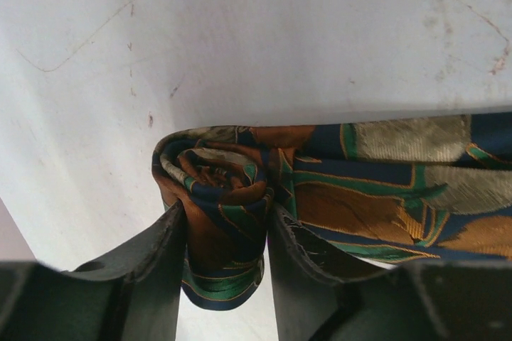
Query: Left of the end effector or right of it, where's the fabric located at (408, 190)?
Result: Right.
